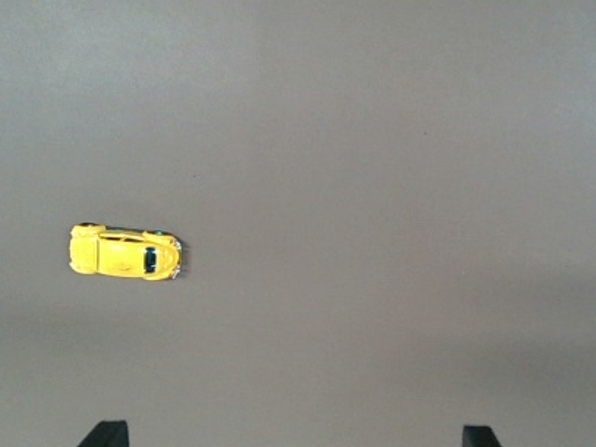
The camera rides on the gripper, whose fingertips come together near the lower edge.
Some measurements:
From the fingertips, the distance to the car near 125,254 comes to 40.9 centimeters.
